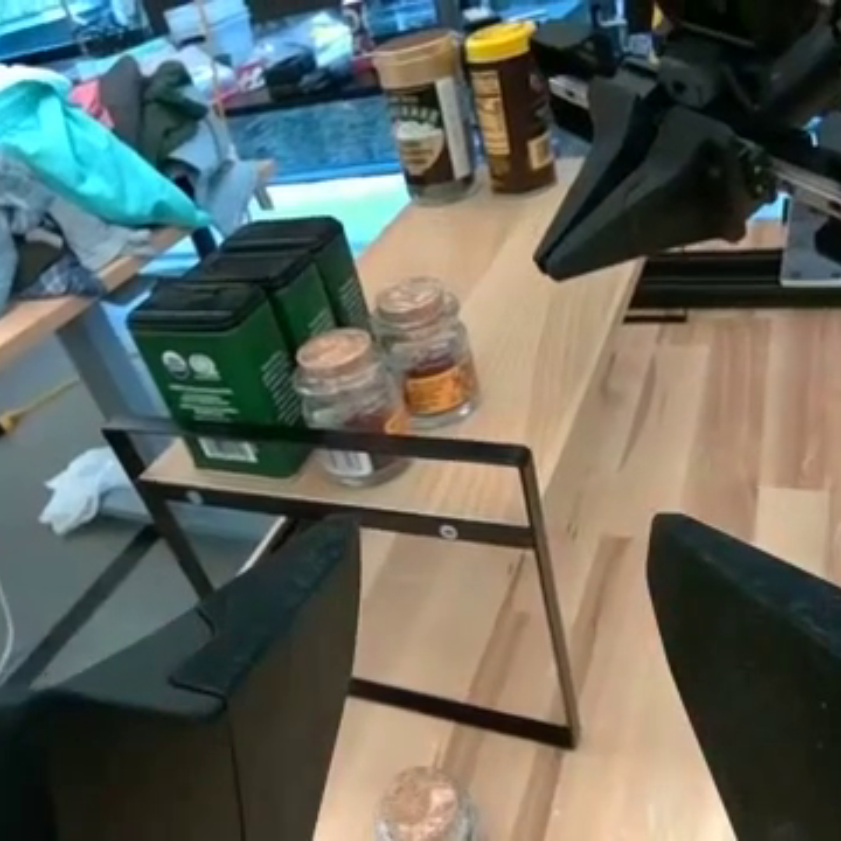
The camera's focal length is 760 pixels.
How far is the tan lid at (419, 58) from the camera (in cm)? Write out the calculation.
Real span ≈ 5.6 cm
Edges: (377, 69), (456, 49)
Apparent span = √((456 - 377)² + (69 - 49)²) = 81 px
Depth = focal length × real span / apparent span = 760 × 5.6 / 81 = 52.5 cm
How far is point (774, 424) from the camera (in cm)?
52.0
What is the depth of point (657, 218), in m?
0.297
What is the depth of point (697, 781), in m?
0.337
